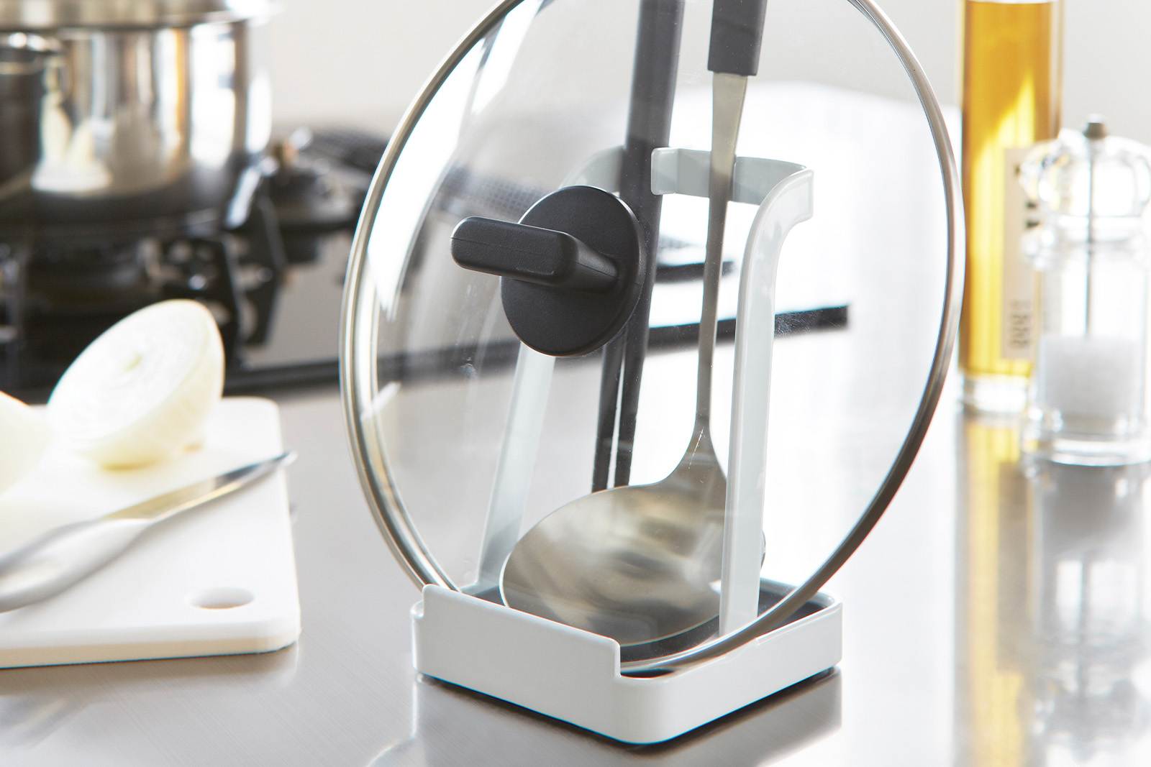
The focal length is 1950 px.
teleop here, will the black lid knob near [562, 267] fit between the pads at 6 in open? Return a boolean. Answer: true
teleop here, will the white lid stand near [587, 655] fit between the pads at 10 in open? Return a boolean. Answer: true
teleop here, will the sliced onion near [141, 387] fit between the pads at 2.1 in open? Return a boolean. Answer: false
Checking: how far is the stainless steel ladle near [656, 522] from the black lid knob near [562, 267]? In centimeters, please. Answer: 8.7 cm
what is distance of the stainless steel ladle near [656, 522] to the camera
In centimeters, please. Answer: 61.5 cm
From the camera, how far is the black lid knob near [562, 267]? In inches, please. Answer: 23.5 in
